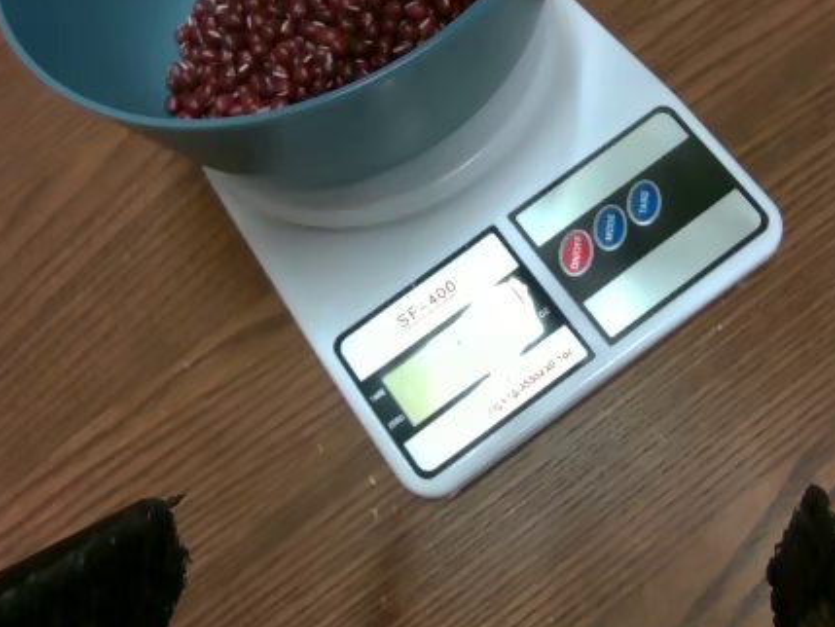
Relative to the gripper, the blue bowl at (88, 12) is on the left.
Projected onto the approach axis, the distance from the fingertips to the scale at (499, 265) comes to 12.6 cm.
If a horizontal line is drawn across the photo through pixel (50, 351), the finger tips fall below it.
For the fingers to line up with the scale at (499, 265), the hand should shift 0.3 cm right.
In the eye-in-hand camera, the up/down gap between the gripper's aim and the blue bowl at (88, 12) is 7.1 cm up.
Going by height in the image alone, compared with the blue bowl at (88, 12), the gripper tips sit lower.
